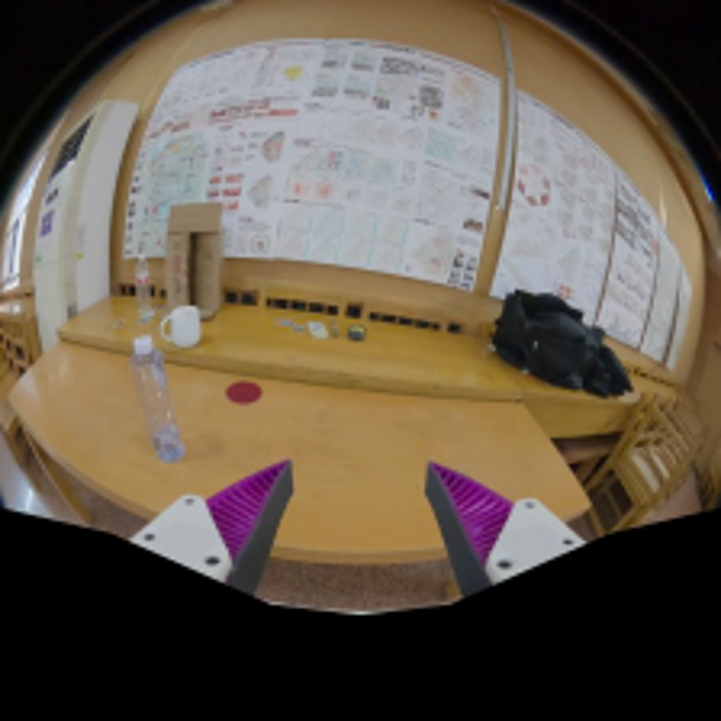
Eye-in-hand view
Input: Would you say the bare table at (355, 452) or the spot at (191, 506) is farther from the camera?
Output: the bare table at (355, 452)
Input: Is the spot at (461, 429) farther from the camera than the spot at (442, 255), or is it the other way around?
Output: the spot at (442, 255)
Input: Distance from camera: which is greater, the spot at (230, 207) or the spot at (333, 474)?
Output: the spot at (230, 207)
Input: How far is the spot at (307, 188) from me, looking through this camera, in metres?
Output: 0.913 m
